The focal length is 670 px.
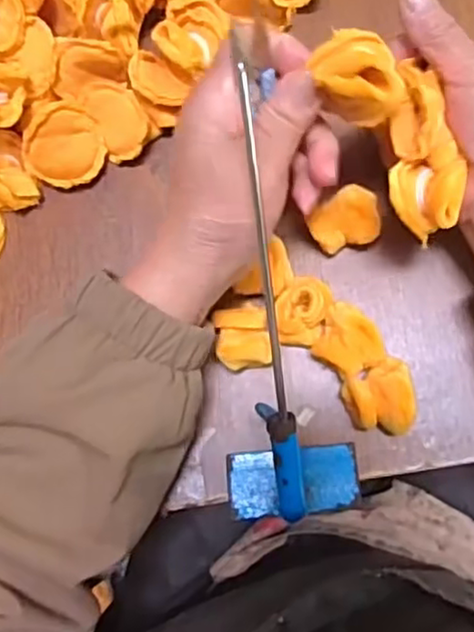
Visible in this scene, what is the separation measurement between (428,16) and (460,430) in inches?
8.46

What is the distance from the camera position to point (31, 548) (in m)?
0.308

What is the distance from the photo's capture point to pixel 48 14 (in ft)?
1.295

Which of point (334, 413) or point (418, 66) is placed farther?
point (334, 413)

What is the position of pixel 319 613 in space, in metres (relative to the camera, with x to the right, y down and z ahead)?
(0.029, 0.101, 0.244)

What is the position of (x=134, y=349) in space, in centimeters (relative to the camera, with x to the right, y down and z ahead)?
(-4.5, 1.3, 30.2)

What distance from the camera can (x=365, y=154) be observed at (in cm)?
37.5

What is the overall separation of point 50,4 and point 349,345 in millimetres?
270

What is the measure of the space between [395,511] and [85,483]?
238mm

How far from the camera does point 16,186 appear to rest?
390 mm

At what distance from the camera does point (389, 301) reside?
378 millimetres

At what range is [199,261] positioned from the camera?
29.6cm

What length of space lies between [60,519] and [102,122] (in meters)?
0.217

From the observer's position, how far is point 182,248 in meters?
0.297

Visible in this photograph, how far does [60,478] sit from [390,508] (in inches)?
9.69

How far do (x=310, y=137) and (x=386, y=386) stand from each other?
5.21 inches

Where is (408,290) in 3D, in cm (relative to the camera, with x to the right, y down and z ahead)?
(9.9, -1.6, 37.8)

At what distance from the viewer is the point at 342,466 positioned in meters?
0.363

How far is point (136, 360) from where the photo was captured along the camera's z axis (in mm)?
303

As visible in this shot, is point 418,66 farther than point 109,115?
No

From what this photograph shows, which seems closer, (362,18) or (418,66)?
(418,66)
